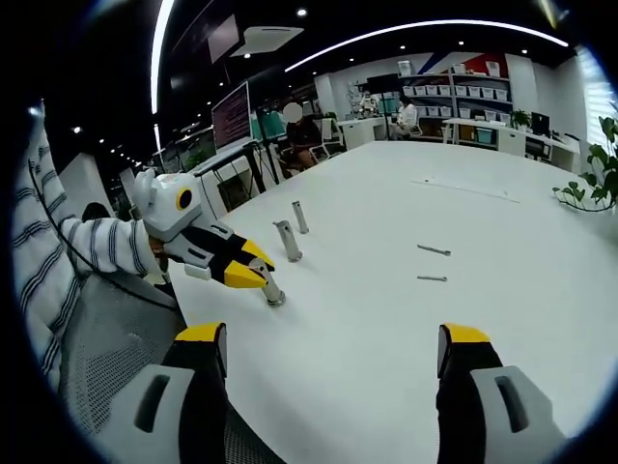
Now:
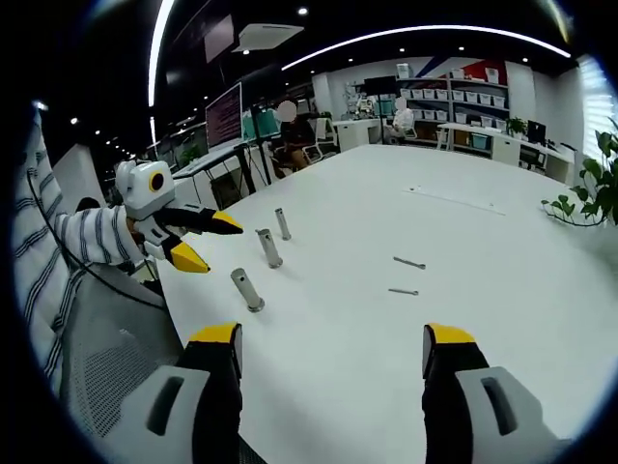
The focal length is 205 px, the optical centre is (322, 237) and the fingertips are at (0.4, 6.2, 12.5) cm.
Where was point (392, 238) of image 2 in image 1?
[411, 229]
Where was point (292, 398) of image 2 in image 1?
[304, 395]
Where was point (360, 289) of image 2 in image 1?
[387, 278]
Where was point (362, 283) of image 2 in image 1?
[388, 272]
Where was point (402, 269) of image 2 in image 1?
[428, 256]
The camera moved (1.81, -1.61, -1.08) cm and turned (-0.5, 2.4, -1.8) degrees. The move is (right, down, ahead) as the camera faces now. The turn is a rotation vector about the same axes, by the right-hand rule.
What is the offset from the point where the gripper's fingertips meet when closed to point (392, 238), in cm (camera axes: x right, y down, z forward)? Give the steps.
In image 1: (411, 229)
Lens distortion: too large to triangulate
Estimated depth ≈ 34.1 cm
Right of the camera ≈ 12.1 cm
Down from the camera ≈ 0.2 cm
From the fingertips = (right, down, depth) - fingertips = (12.1, 0.2, 34.1) - (0.4, 6.2, 12.5) = (11.7, -6.0, 21.6) cm
Between the fingers? no
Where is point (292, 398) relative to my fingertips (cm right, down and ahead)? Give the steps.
In image 1: (304, 395)
Lens distortion: too large to triangulate
Estimated depth ≈ 15.5 cm
Right of the camera ≈ -3.0 cm
Down from the camera ≈ 16.0 cm
From the fingertips = (right, down, depth) - fingertips = (-3.0, 16.0, 15.5) - (0.4, 6.2, 12.5) = (-3.4, 9.8, 3.0) cm
Between the fingers? no
